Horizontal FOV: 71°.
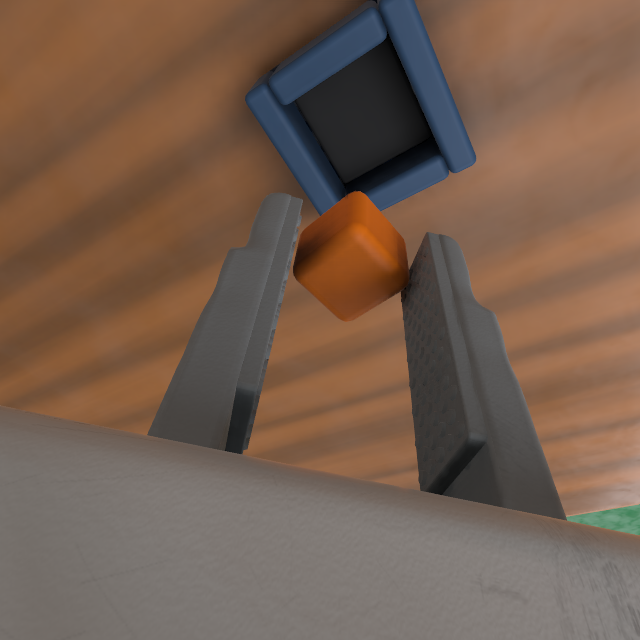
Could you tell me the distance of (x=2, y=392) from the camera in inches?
14.59

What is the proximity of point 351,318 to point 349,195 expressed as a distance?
36 mm

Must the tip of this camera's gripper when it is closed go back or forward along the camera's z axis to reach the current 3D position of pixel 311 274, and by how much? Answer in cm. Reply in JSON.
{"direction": "back", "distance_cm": 1.8}

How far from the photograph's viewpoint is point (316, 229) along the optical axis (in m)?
0.132

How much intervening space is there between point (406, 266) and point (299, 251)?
1.22 inches

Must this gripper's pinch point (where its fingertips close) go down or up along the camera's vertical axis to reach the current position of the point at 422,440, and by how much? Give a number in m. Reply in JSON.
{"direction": "down", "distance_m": 0.055}

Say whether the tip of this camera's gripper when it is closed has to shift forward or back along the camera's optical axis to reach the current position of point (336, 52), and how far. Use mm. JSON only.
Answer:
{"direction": "forward", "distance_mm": 23}

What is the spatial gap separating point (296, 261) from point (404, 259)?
0.031 metres

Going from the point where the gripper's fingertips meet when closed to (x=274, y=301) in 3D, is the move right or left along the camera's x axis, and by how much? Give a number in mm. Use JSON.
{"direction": "left", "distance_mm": 20}

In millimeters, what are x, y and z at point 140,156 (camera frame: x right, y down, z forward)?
(-92, -84, 230)

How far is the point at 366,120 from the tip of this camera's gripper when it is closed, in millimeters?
82

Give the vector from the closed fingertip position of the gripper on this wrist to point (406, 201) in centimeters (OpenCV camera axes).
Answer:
(3.4, -3.2, 9.0)

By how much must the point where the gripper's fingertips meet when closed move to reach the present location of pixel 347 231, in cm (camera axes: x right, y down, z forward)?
(-0.4, 0.7, -2.6)

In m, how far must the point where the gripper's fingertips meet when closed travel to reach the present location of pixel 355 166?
0.082

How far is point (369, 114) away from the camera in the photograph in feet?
0.646

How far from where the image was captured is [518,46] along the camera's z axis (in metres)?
0.185

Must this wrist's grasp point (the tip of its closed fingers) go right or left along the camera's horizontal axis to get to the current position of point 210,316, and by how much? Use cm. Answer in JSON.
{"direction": "left", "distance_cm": 3.1}

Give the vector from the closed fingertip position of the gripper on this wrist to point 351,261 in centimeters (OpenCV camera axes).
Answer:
(-0.3, 1.4, -2.2)

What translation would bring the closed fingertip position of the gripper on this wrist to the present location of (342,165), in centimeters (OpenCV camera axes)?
(-0.1, -4.4, 7.0)

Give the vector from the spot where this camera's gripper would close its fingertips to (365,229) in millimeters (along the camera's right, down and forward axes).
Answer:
(1, 6, -26)
